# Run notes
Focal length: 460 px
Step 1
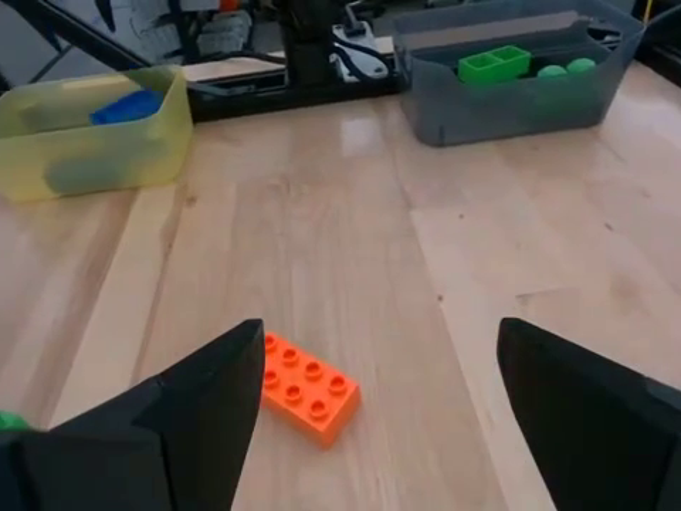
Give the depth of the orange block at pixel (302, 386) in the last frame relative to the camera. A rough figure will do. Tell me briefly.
Roughly 230 mm from the viewpoint.

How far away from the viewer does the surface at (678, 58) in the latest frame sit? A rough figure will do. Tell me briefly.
Somewhere near 458 mm.

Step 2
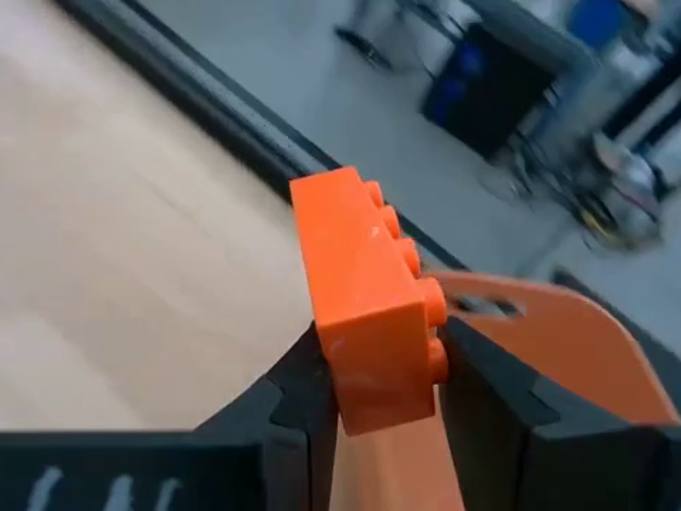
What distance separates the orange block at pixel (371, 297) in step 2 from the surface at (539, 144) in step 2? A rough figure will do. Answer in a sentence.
It comes to 2296 mm.

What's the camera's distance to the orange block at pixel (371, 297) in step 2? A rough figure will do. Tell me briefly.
Roughly 84 mm from the viewpoint.

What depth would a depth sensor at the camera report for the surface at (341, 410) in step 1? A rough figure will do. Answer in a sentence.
I'd estimate 222 mm.

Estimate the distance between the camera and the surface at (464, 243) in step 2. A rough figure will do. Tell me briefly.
Approximately 1688 mm.

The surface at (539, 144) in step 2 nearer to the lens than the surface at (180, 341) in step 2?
No

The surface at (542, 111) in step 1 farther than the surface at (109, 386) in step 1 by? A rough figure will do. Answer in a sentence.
Depth difference is 134 mm.

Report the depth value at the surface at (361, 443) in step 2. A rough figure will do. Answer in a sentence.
It's about 223 mm away.

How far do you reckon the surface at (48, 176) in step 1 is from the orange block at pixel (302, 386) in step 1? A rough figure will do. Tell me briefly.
Just about 325 mm.

